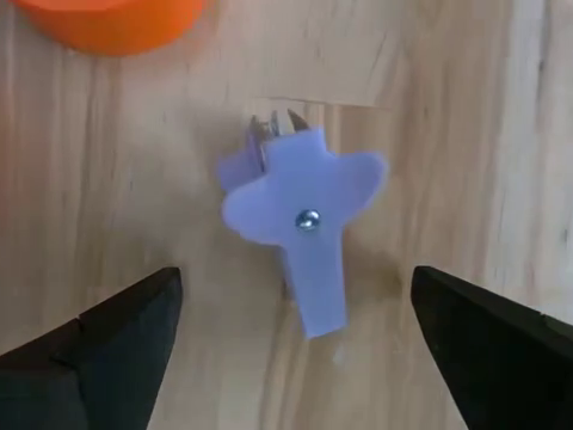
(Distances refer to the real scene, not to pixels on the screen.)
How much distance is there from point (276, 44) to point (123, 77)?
4.5 centimetres

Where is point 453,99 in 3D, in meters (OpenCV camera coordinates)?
(0.050, -0.035, 0.121)

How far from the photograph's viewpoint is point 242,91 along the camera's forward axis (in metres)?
0.113

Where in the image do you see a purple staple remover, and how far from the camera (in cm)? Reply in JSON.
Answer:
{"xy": [303, 227], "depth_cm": 7.9}

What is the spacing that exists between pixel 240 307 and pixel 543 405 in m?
0.074

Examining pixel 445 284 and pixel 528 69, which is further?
pixel 528 69

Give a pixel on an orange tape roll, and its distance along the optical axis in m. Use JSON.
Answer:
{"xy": [110, 18], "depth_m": 0.089}

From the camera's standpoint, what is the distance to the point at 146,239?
0.111 metres

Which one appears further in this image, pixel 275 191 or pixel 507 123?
pixel 507 123

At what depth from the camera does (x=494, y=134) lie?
122 millimetres

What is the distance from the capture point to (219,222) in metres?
0.113

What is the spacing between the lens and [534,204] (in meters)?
0.124

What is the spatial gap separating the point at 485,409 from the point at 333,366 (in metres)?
0.046

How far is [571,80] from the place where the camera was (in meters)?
0.125

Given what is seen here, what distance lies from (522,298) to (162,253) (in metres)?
0.111

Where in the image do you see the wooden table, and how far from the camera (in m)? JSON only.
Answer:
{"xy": [450, 109], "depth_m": 0.121}

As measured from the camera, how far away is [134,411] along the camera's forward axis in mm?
76

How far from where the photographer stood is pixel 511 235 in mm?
123

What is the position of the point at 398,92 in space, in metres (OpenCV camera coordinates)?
(0.033, -0.037, 0.119)
